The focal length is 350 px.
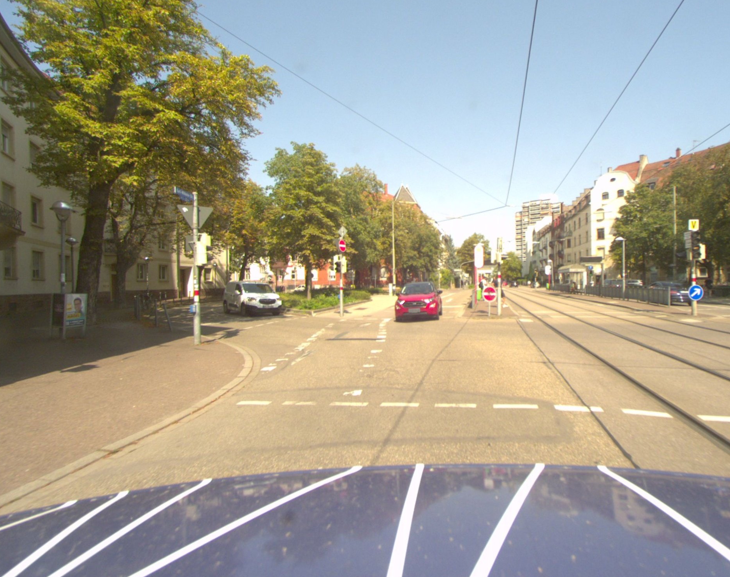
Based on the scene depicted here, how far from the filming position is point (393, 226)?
4383 centimetres

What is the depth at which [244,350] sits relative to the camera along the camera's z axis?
34.8ft

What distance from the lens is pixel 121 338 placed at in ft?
40.2

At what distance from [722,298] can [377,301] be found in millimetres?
25269

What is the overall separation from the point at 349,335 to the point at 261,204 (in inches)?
746

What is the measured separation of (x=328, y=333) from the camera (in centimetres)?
1257

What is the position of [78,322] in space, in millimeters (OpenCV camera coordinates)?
(-7617, 925, 11032)

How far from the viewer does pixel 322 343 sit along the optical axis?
10.6 meters

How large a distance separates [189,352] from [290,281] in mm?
69508

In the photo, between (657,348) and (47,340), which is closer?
(657,348)

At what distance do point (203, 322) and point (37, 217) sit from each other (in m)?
14.0

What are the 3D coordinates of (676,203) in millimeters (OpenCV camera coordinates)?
(28637, -7819, 28350)

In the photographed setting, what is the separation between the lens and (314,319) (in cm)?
1827

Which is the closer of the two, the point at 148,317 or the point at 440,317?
the point at 440,317

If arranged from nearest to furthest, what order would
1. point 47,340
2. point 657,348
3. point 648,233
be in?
point 657,348, point 47,340, point 648,233

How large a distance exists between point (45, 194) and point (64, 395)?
2390cm

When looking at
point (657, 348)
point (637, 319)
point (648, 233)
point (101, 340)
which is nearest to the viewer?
point (657, 348)

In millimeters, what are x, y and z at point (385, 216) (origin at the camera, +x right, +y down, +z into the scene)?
(2750, -8421, 41600)

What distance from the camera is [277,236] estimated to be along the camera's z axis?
3013 cm

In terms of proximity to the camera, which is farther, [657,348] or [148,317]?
[148,317]

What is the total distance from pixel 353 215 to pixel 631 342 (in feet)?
101

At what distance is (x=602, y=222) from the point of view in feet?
184

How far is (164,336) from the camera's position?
1290 cm
